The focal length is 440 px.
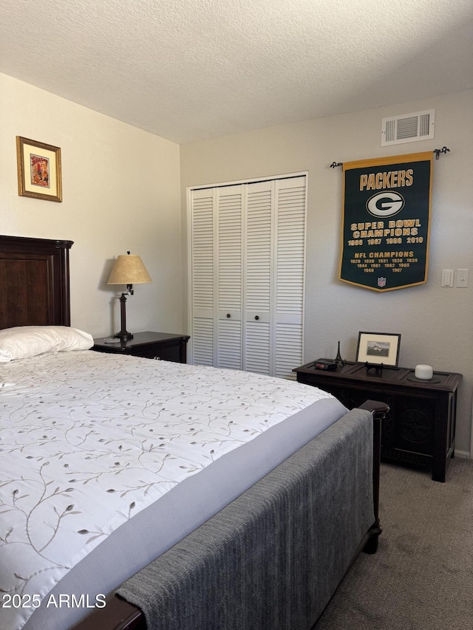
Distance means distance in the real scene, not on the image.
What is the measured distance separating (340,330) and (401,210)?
1001mm

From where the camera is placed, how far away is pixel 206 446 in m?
1.27

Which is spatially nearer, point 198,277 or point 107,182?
point 107,182

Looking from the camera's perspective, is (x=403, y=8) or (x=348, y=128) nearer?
(x=403, y=8)

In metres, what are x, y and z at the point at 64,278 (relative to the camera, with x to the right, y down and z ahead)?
(-1.25, -0.27, 3.21)

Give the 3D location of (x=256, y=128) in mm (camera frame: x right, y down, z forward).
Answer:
(167, -1598, 3768)

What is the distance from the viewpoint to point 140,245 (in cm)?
392

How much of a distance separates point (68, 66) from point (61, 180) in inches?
30.8

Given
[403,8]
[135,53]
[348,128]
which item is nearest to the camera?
[403,8]

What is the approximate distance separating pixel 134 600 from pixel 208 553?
0.65 ft

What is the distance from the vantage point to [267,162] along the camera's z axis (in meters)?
3.76

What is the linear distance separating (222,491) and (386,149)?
2.89 meters

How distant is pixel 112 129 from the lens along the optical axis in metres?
3.59

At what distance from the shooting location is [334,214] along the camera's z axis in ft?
11.4

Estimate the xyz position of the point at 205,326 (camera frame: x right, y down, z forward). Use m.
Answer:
(-0.30, 0.11, 4.25)

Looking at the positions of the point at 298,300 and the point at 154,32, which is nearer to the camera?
the point at 154,32

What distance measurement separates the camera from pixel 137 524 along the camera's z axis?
0.95 metres

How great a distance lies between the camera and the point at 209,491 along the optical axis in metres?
1.14

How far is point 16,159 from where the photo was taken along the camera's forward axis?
2.93 m

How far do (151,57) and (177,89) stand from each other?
45 cm

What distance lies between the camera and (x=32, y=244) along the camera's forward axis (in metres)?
2.99

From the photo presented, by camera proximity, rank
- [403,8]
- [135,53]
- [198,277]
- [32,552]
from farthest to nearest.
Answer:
[198,277], [135,53], [403,8], [32,552]

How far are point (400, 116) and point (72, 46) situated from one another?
7.22ft
